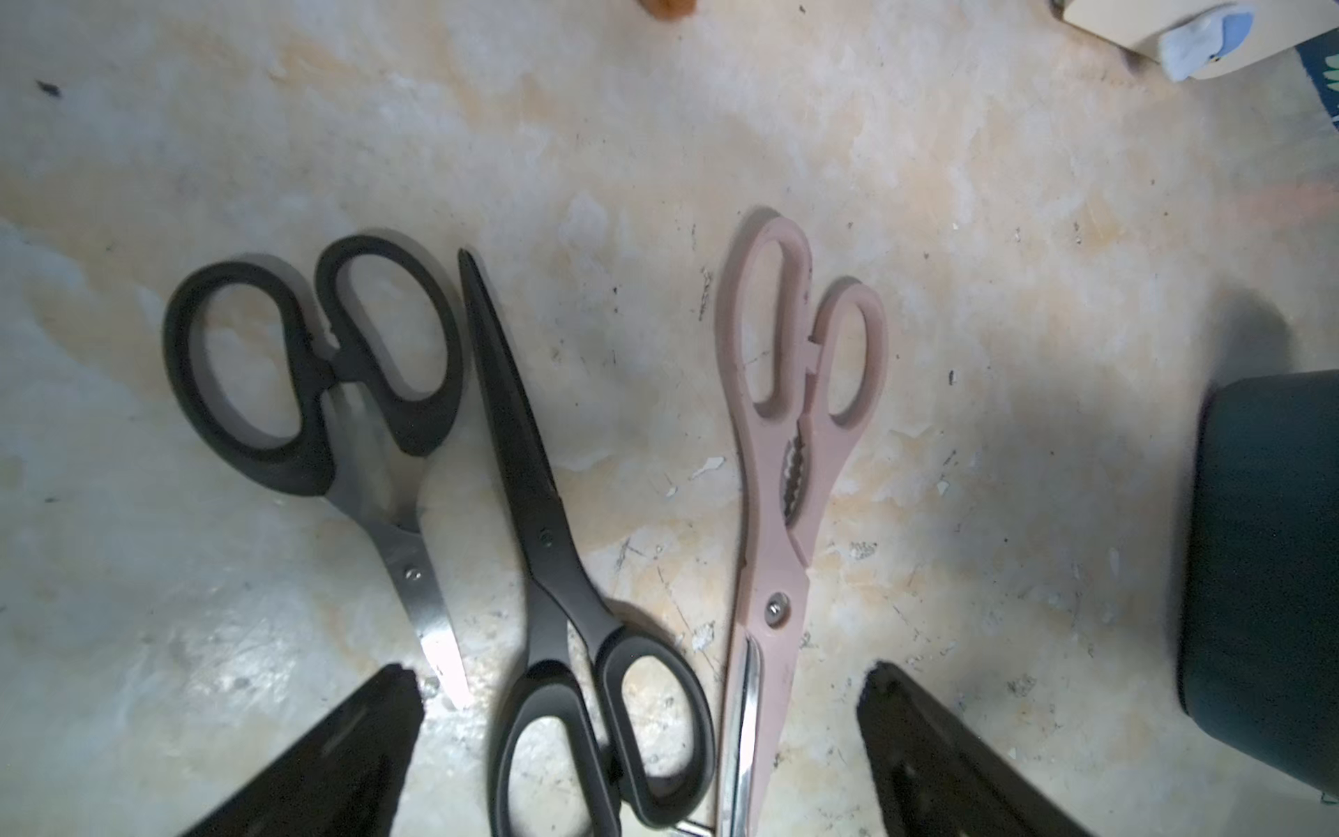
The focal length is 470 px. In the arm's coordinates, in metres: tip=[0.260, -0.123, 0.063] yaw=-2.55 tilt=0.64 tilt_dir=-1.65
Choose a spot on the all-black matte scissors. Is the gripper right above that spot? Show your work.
All-black matte scissors: at (542, 536)
Where the gripper would land: (588, 609)
Gap right in the picture ≈ -0.014 m
Gap up in the picture ≈ 0.021 m
Picture right, in the arm's axes = (cos(yaw), sin(yaw)) = (cos(-2.55), sin(-2.55)) = (-0.830, -0.558)
Picture up, in the arm's axes = (-sin(yaw), cos(yaw)) = (0.558, -0.830)
Move = gap right × picture right + gap up × picture up = -0.014 × (-0.830, -0.558) + 0.021 × (0.558, -0.830) = (0.023, -0.010) m
Target = tip + move = (0.260, -0.123) + (0.023, -0.010) = (0.283, -0.133) m
Length of the move = √(0.023² + (-0.010)²) = 0.025 m
Lined up (within 0.02 m)? 0.025 ≥ 0.02, so no
